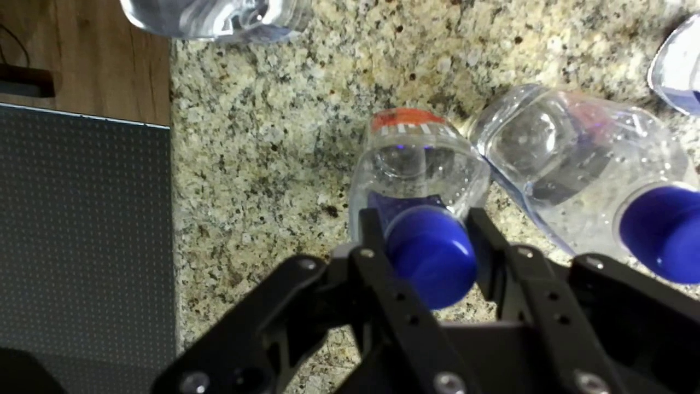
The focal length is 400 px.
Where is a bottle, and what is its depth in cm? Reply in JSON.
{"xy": [421, 170], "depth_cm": 16.5}
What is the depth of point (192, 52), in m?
0.287
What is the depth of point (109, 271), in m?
1.375
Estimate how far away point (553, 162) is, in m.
0.174
